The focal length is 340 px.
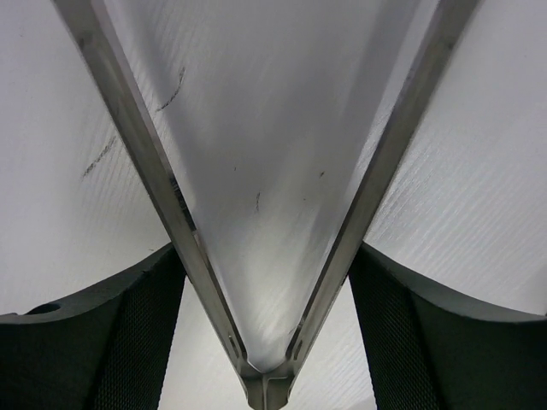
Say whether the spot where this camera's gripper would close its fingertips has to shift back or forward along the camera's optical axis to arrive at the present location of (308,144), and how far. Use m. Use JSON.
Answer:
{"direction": "back", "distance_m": 0.022}

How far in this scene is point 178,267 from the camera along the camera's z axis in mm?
134

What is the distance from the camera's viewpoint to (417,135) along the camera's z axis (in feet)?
0.411

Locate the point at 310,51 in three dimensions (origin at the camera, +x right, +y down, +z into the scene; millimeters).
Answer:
(12, -52, 111)

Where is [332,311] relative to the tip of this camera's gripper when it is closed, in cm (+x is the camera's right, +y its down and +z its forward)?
(3.3, 3.5, 2.2)

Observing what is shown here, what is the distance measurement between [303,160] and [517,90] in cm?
7.9

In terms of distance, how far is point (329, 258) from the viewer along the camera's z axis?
15.4cm

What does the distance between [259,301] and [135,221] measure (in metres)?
0.071

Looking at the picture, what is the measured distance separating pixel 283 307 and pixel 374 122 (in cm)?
10.0

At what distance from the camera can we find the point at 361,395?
0.209 m

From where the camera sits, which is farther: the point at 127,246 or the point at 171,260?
the point at 127,246

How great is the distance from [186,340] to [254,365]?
0.042 metres

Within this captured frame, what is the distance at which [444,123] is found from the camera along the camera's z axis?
0.123 m

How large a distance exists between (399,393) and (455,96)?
99 mm

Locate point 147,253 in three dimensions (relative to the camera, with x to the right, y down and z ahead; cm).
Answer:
(-5.8, 2.1, 15.3)

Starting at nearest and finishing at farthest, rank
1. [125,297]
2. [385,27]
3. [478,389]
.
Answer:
[478,389] → [125,297] → [385,27]

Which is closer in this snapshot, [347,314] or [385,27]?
[385,27]

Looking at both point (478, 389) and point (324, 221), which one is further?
point (324, 221)

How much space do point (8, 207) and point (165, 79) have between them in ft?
0.296

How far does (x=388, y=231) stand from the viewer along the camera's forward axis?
0.482 ft

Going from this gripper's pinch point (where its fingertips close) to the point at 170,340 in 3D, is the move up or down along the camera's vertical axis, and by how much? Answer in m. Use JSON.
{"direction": "down", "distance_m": 0.032}

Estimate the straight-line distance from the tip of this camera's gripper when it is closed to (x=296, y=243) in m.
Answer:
0.013

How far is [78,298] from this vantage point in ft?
0.275

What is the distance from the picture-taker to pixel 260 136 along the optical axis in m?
0.125

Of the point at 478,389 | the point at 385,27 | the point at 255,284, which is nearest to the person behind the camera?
the point at 478,389

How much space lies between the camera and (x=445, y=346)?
0.069m

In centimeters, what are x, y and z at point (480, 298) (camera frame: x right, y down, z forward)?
(10.4, 4.6, 16.7)
